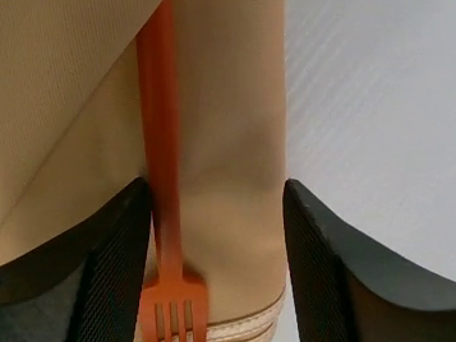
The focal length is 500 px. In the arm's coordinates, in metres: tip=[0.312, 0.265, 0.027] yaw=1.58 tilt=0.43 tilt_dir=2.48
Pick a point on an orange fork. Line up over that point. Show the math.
Orange fork: at (156, 116)
Spot straight below the gripper: (210, 182)
Gap right in the picture ≈ -0.015 m
Gap up in the picture ≈ 0.025 m
Picture right, in the arm's axes = (cos(yaw), sin(yaw)) = (cos(1.58), sin(1.58)) = (-0.009, 1.000)
Picture up, in the arm's axes = (-sin(yaw), cos(yaw)) = (-1.000, -0.009)
Move = gap right × picture right + gap up × picture up = -0.015 × (-0.009, 1.000) + 0.025 × (-1.000, -0.009) = (-0.025, -0.015) m
New position = tip + move = (0.312, 0.265) + (-0.025, -0.015) = (0.287, 0.250) m
Distance to move = √((-0.025)² + (-0.015)²) = 0.029 m
Lined up before moving (within 0.02 m)? 0.029 ≥ 0.02, so no
